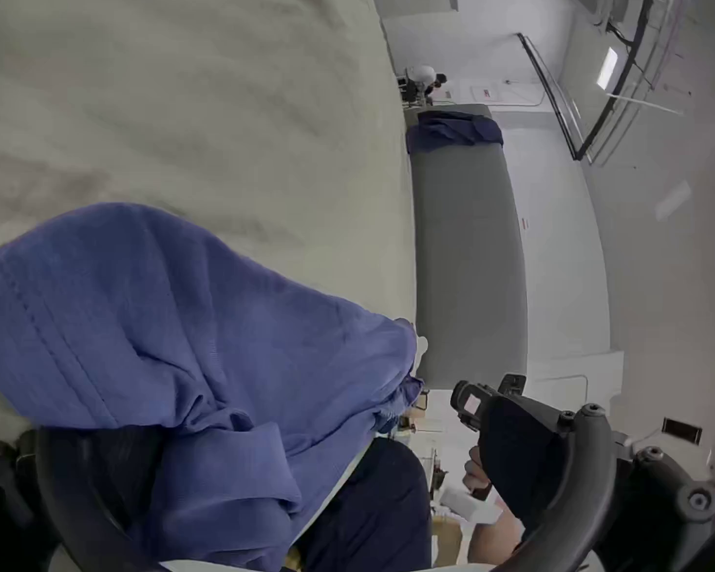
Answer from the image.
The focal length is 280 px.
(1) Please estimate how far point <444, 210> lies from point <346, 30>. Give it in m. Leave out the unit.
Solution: 1.006
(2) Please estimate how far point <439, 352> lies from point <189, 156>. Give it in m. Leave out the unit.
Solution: 1.156
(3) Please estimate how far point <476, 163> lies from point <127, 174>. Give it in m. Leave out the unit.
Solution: 1.425
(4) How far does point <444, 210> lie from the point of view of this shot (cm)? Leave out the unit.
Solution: 120.7
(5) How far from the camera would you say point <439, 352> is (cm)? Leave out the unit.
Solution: 111.6
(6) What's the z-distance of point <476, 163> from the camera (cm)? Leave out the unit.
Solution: 119.7
